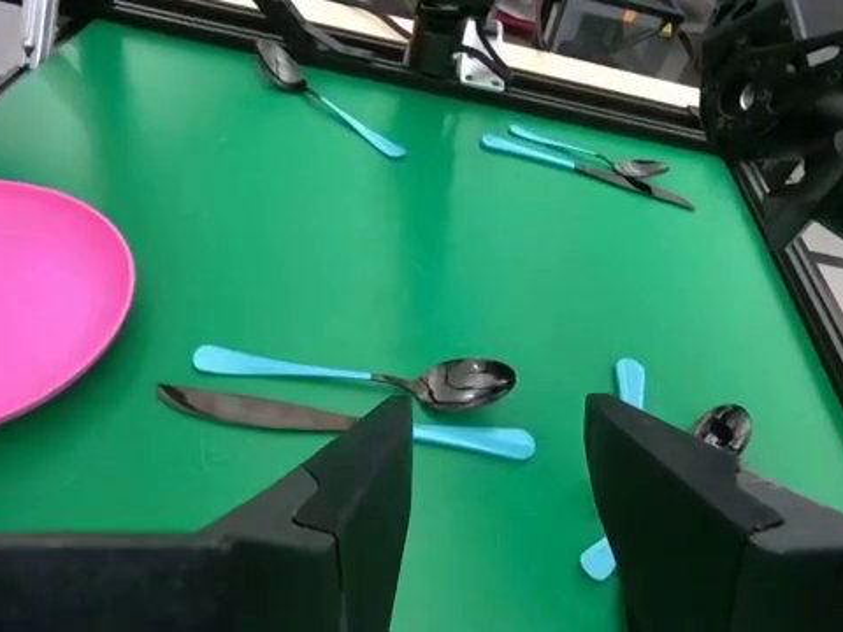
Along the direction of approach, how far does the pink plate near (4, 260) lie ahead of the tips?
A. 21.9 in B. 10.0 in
B
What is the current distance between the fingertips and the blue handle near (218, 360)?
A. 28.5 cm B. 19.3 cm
A
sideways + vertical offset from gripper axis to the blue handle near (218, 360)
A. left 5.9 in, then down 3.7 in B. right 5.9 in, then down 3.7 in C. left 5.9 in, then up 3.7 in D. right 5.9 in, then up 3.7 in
A
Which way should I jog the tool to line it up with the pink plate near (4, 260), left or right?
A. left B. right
A
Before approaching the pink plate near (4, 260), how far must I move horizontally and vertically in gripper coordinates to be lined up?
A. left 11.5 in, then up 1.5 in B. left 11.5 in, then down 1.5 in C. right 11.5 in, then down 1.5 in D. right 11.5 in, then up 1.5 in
B
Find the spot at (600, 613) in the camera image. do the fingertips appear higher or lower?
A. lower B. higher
B
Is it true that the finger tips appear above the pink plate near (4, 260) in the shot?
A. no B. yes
A
